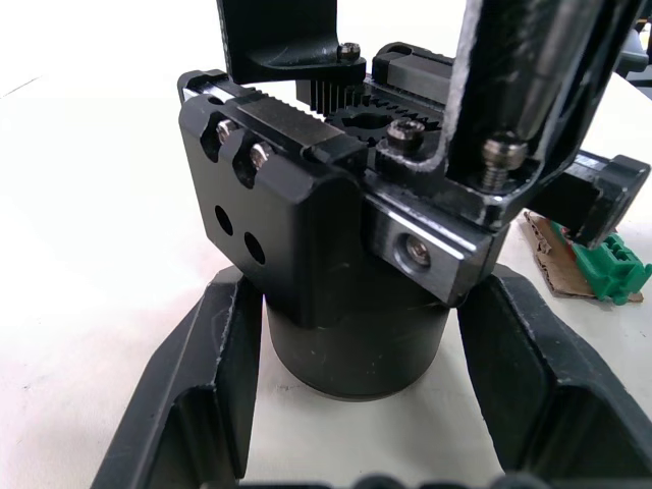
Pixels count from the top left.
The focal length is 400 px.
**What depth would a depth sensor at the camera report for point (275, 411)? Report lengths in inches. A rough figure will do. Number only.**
4

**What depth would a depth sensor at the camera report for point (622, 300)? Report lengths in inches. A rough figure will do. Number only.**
5

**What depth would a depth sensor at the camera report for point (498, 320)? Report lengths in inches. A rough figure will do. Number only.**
3

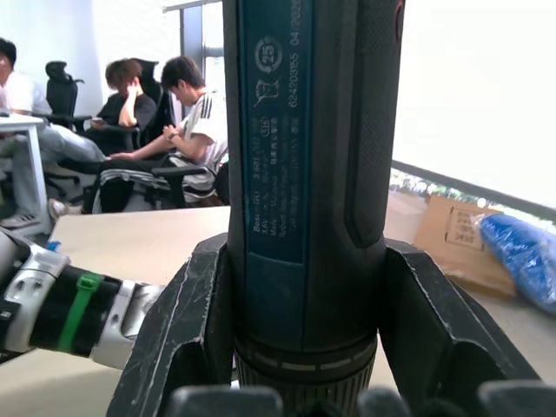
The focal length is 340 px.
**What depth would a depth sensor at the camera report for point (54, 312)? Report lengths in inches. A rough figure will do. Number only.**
9

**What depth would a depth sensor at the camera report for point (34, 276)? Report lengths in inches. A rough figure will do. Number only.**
9

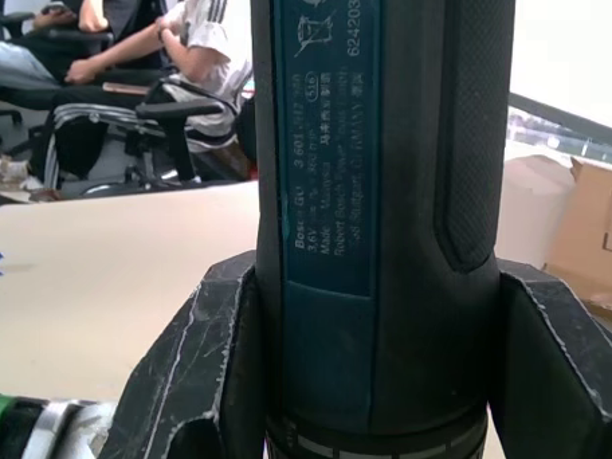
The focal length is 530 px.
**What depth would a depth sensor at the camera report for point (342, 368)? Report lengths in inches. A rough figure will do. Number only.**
3

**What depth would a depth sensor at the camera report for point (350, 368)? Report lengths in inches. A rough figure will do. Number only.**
3

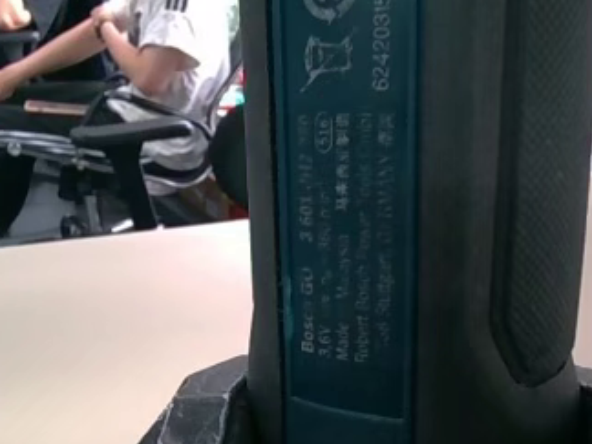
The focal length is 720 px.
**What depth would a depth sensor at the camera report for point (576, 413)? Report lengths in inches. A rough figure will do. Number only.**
3

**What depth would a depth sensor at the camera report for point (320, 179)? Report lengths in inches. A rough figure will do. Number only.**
3

